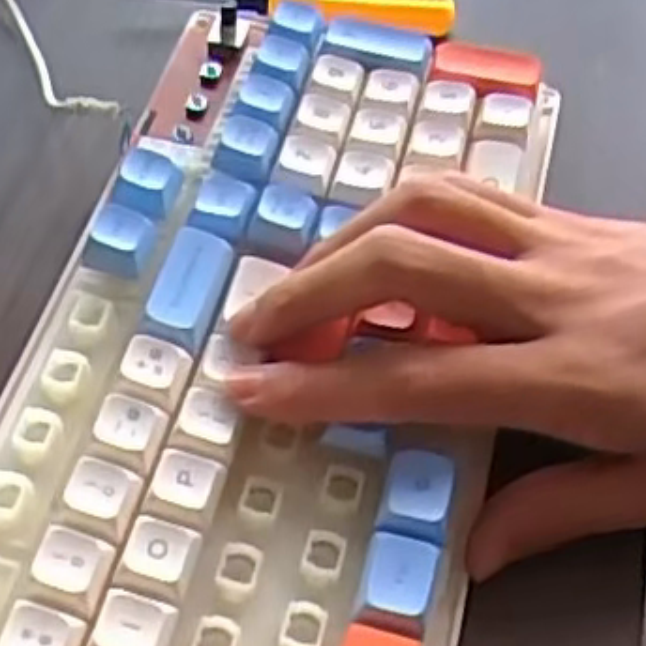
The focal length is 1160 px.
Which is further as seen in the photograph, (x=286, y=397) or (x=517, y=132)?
(x=517, y=132)

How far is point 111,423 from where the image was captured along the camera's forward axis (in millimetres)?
295

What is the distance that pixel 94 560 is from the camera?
0.28 metres

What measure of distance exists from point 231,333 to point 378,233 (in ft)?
0.17

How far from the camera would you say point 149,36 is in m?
0.44

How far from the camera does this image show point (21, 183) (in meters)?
0.40

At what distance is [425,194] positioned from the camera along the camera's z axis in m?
0.30

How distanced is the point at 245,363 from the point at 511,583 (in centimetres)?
9.0

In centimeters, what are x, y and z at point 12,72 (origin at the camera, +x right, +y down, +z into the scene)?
(-11.4, -9.2, 41.4)

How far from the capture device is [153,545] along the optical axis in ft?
0.93

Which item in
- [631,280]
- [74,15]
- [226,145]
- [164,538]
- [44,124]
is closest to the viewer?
[164,538]

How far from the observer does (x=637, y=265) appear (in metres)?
0.32

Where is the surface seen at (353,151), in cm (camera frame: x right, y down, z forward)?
(1.0, -5.3, 35.7)

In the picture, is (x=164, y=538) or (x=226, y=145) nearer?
(x=164, y=538)

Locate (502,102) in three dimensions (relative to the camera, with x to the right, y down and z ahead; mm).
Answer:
(58, -72, 374)

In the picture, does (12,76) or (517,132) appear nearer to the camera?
(517,132)

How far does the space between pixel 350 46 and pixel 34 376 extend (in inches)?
6.05

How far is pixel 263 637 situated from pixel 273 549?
2.1 centimetres

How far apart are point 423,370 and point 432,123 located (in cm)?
10.5

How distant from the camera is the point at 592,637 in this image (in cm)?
30.0

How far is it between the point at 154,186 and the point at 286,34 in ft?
0.26

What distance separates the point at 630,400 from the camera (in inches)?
11.61

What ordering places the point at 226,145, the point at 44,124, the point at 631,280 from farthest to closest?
the point at 44,124, the point at 226,145, the point at 631,280
